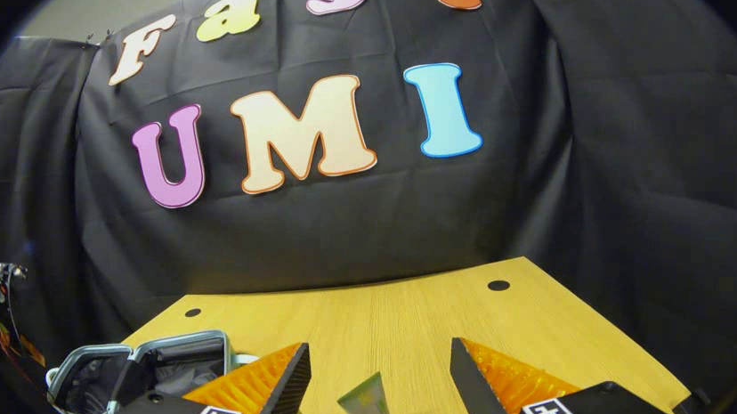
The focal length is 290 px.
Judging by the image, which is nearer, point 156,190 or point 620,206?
point 620,206

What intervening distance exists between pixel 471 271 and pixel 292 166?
572 mm

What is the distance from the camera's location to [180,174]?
2.306ft

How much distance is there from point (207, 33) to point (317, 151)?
0.645 metres

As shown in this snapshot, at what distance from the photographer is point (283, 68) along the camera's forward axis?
2.299 feet

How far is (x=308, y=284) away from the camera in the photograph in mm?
769

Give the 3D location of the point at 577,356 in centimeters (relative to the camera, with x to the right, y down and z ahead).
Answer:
(33.4, 26.6, 29.9)

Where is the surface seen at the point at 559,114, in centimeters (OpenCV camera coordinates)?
(56.8, -32.7, 67.1)

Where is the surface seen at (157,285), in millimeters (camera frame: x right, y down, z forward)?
(-748, 298, 762)

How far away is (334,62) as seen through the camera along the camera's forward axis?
2.315 ft

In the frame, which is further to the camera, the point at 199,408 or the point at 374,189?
the point at 374,189

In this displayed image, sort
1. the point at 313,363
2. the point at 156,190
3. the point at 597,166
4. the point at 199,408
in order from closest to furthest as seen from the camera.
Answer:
the point at 199,408 → the point at 313,363 → the point at 597,166 → the point at 156,190

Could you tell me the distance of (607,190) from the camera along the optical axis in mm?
584

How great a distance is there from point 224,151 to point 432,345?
2.426ft

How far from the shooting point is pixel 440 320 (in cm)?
52.9

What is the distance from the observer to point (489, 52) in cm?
67.7

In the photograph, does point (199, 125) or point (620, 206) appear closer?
point (620, 206)

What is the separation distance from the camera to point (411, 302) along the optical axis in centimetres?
62.2

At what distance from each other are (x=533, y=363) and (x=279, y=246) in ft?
2.220

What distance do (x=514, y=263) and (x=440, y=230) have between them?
241 millimetres

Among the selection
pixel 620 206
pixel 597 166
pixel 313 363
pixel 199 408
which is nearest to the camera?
pixel 199 408

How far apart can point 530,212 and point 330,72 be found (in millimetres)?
727

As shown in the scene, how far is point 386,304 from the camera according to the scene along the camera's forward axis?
0.633 meters
